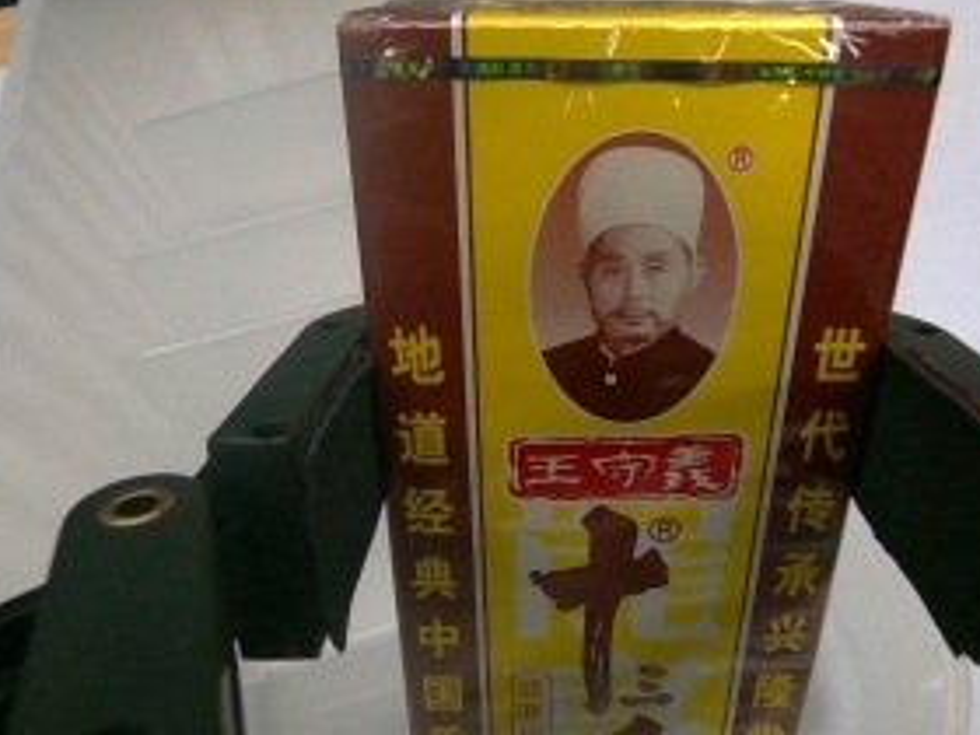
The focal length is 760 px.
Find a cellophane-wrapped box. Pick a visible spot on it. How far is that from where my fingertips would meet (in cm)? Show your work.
Where the fingertips would meet: at (611, 358), depth: about 11.2 cm
Cellophane-wrapped box: at (638, 162), depth: about 7.4 cm
Forward = object depth - fingertip depth = 7.4 - 11.2 = -3.8 cm
Right of the fingertips: about -0.1 cm
Down from the fingertips: about -2.1 cm
Distance = sqrt(forward^2 + right^2 + down^2) = sqrt((-3.8)^2 + (-0.1)^2 + (-2.1)^2) = 4.3 cm
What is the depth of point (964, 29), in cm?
29.3
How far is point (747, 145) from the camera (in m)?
0.074
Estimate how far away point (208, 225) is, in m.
0.225
